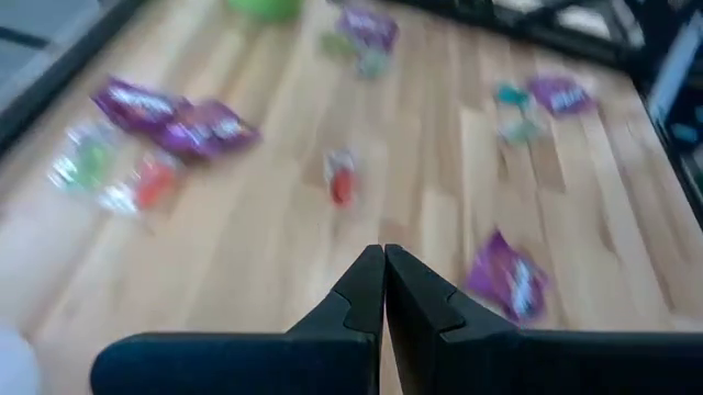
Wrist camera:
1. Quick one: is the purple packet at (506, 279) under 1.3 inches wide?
No.
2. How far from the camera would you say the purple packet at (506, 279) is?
Depth: 12.9 inches.
